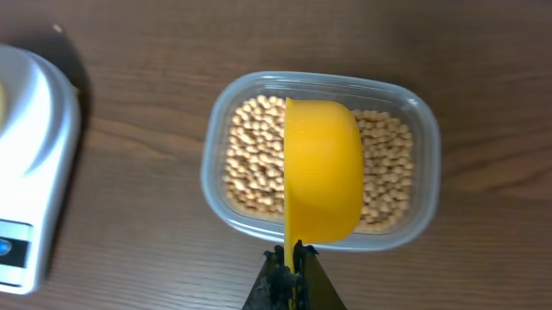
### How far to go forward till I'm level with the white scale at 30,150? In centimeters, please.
17.1 centimeters.

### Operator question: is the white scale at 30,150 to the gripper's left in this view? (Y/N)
Y.

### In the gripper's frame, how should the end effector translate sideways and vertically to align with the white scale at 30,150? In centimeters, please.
Left 22.1 centimeters and down 2.5 centimeters.

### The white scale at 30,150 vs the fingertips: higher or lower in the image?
Higher.

